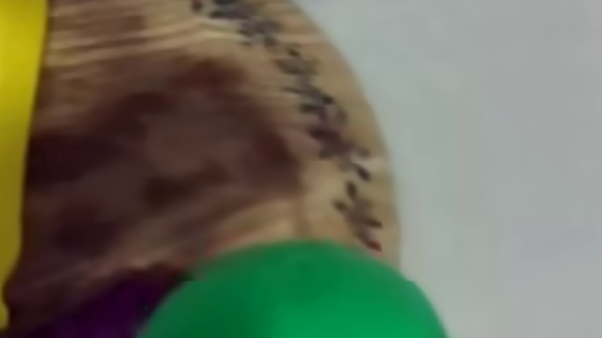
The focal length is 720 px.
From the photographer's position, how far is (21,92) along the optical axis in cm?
28.9

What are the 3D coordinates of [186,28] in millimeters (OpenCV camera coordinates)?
(-55, -68, 336)

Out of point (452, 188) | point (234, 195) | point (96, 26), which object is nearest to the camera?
point (96, 26)

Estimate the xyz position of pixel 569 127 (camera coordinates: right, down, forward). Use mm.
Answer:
(167, -27, 422)

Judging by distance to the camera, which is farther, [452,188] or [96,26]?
[452,188]

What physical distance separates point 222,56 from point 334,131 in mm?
68

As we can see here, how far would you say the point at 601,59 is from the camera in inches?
16.86

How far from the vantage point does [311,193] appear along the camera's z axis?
361mm

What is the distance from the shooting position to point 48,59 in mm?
320

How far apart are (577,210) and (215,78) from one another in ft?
0.80

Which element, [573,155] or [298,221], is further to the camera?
[573,155]

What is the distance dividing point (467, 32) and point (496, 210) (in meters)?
0.10

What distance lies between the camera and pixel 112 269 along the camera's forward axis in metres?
0.34

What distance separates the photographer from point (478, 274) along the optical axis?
0.41m

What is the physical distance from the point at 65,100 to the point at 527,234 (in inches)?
10.80

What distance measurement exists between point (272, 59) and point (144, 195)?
0.298 feet

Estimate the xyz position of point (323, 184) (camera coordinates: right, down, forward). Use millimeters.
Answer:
(12, 8, 362)

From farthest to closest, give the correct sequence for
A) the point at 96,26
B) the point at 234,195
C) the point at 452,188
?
the point at 452,188, the point at 234,195, the point at 96,26

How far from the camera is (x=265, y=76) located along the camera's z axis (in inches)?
13.72

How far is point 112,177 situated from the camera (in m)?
0.34

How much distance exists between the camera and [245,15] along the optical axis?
341 millimetres

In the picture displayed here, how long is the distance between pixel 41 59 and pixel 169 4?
6.6cm

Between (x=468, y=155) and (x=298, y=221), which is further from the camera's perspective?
(x=468, y=155)
